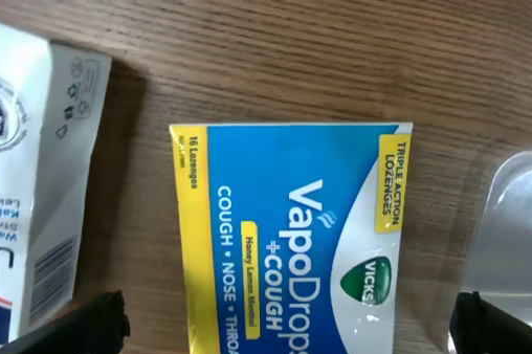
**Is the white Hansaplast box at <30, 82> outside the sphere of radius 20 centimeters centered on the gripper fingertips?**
Nope

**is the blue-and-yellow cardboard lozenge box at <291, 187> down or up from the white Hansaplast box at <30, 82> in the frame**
Down

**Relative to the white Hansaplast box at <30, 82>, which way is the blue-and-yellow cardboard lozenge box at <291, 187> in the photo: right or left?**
Right

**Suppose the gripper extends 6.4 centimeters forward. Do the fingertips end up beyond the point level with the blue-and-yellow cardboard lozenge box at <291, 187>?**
Yep

